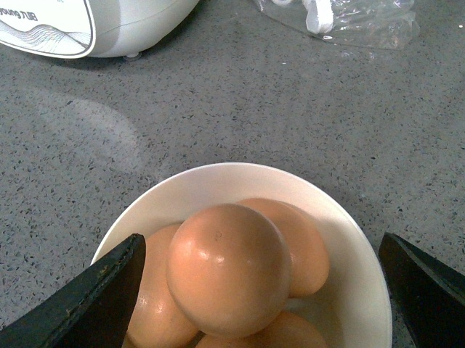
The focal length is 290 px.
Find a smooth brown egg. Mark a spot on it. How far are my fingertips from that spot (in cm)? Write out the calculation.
Where the fingertips would meet: pixel (255, 242), depth ≈ 10.0 cm
Smooth brown egg: pixel (228, 267), depth ≈ 8.4 cm
Forward = object depth − fingertip depth = 8.4 − 10.0 = -1.6 cm
Right of the fingertips ≈ -0.9 cm
Down from the fingertips ≈ 0.4 cm
Straight-line distance = √(forward² + right² + down²) = √((-1.6)² + (-0.9)² + 0.4²) = 1.9 cm
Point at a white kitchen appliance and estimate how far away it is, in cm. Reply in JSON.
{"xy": [52, 28], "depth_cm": 22.8}
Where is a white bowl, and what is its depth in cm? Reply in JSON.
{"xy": [349, 311], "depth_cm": 11.7}
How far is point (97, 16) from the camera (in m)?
0.21
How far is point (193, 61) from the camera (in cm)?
28.2
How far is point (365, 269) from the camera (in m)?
0.12
